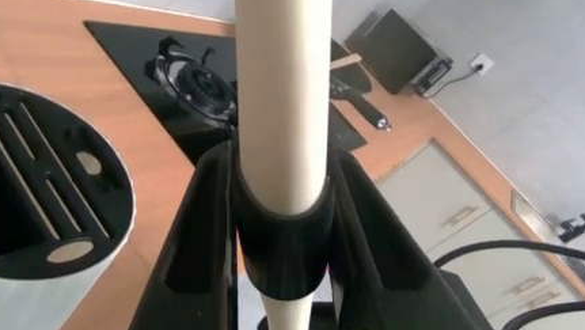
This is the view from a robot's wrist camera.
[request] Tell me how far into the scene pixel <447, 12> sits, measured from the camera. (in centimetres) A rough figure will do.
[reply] 180 centimetres or so.
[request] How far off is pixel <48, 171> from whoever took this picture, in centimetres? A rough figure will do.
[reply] About 22 centimetres.
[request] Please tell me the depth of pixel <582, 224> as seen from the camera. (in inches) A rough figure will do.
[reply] Approximately 65 inches.
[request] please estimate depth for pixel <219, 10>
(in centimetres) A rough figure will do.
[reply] 104 centimetres, roughly.
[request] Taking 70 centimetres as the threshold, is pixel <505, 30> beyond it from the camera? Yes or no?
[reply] yes
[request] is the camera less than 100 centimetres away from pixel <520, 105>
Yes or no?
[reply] no
